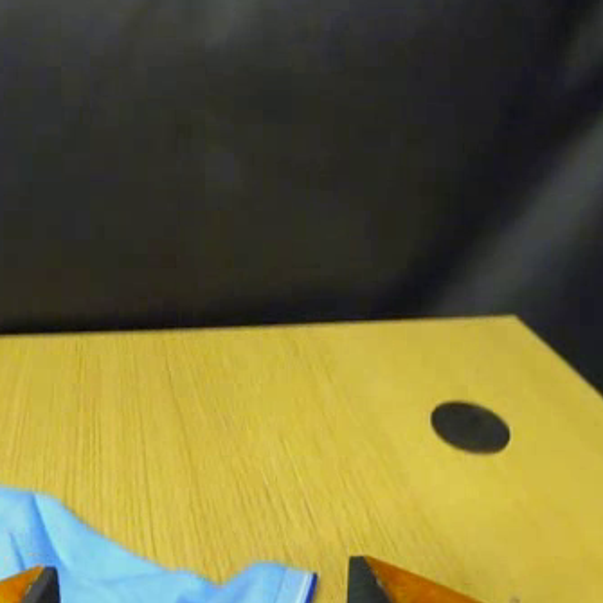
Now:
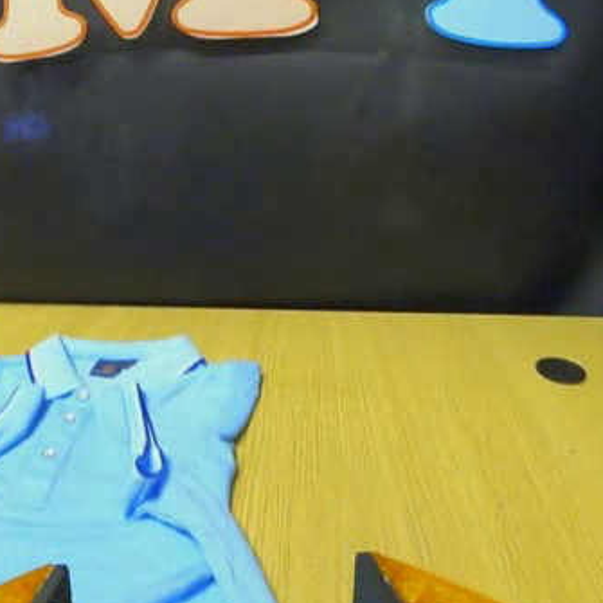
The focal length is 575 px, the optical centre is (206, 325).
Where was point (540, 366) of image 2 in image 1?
[436, 424]
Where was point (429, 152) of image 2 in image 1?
[253, 80]
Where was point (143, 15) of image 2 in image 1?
out of view
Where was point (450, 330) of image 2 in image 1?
[287, 363]
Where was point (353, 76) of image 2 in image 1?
out of view
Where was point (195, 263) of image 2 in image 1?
out of view
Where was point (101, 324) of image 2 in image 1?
out of view
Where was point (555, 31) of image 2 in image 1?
out of view
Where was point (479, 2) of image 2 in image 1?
out of view
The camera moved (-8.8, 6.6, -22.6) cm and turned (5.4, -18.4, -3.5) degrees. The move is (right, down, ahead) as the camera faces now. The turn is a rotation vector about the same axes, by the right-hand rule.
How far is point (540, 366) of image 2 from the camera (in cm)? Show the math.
Same point in image 1: (436, 424)
Lens distortion: too large to triangulate
Depth by eye ~ 49.4 cm
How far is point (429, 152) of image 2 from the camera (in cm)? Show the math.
Same point in image 1: (253, 80)
Lens distortion: too large to triangulate
Depth by eye ~ 54.9 cm
